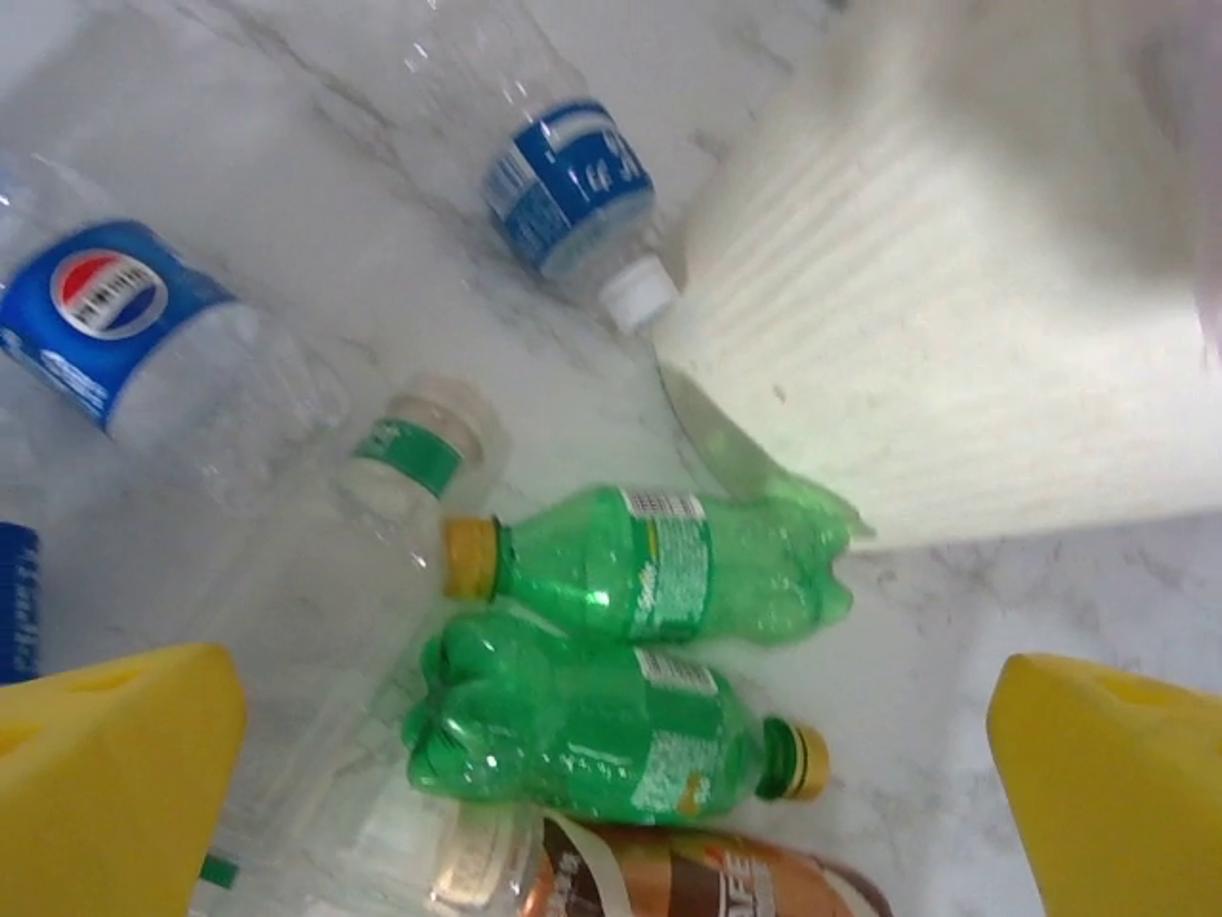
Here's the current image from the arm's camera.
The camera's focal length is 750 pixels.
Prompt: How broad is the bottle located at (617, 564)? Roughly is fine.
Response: Around 5 cm.

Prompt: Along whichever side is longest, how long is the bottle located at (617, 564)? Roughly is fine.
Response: Around 15 cm.

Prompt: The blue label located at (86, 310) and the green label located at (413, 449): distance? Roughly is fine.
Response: Around 10 cm.

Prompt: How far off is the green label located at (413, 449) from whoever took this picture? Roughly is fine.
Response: Around 25 cm.

